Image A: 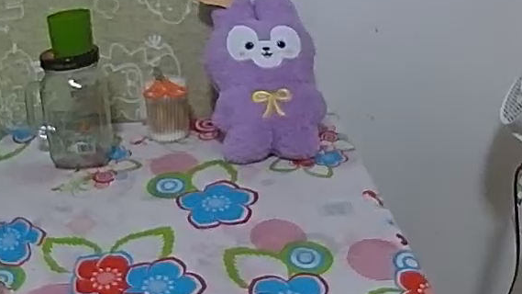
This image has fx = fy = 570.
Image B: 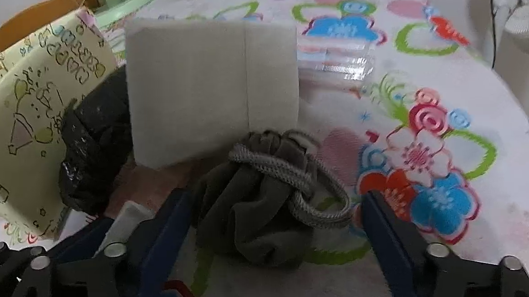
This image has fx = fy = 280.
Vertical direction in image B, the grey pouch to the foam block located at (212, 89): up.
